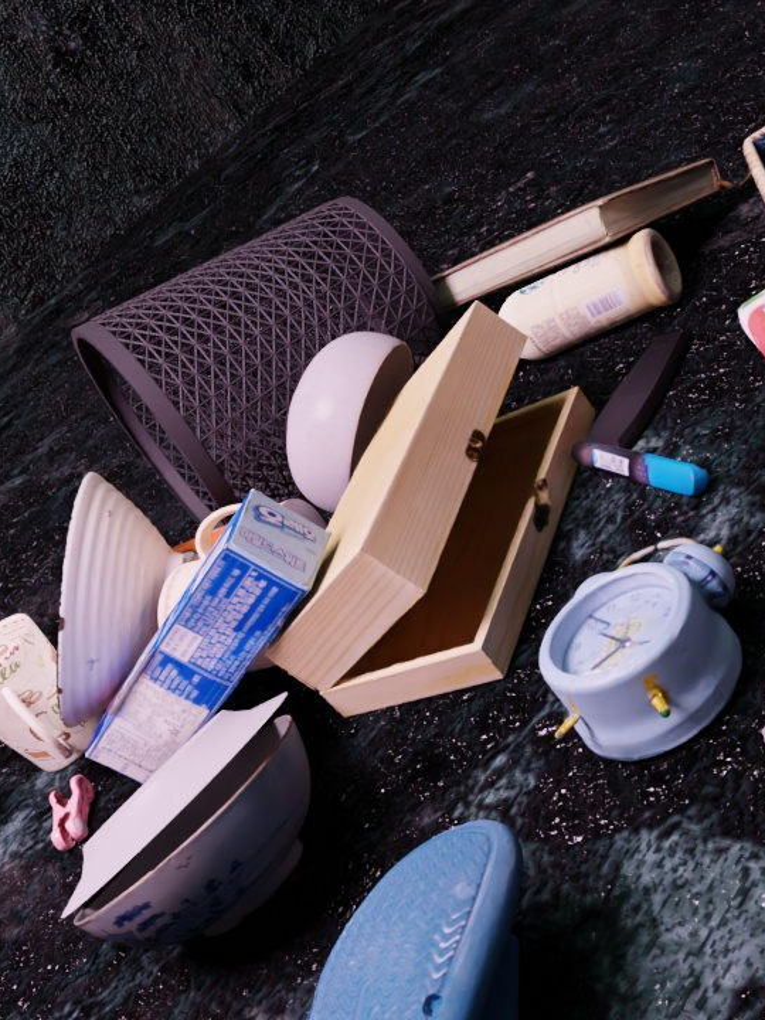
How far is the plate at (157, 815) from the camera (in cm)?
74.1
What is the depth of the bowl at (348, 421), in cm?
95.0
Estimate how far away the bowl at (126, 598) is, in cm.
90.3
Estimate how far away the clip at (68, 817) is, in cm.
86.5
